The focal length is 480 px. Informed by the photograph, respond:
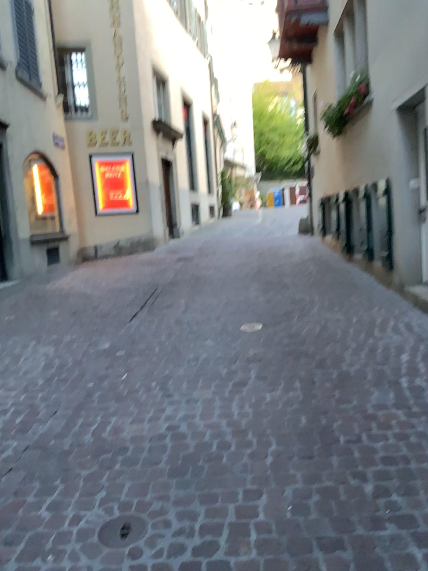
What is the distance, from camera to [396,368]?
319 centimetres

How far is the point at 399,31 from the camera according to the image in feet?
14.6

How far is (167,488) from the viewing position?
2.17 m

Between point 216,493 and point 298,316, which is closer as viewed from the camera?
point 216,493

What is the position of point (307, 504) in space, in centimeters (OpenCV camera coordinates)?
(39, 93, 197)

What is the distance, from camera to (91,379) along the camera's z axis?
3449mm

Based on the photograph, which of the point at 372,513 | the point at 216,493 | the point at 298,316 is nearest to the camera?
the point at 372,513

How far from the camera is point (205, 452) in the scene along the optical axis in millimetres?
2432

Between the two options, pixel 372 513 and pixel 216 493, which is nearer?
pixel 372 513

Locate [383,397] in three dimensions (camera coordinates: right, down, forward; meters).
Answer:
(1.00, 0.69, 2.81)

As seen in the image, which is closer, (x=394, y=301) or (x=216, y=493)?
(x=216, y=493)

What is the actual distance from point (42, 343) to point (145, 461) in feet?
6.79

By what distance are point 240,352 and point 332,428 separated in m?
1.37

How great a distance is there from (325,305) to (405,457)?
2.50 m

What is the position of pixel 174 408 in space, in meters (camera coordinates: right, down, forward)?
(-0.24, 0.80, 2.95)

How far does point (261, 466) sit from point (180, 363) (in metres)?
1.52

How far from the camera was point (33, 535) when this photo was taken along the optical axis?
1.90 meters

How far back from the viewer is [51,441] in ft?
8.71

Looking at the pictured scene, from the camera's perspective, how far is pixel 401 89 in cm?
455

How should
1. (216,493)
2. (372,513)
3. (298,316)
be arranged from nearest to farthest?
(372,513)
(216,493)
(298,316)

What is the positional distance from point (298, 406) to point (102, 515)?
1288mm

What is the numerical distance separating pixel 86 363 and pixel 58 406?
26.2 inches

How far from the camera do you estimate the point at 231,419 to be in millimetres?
2740
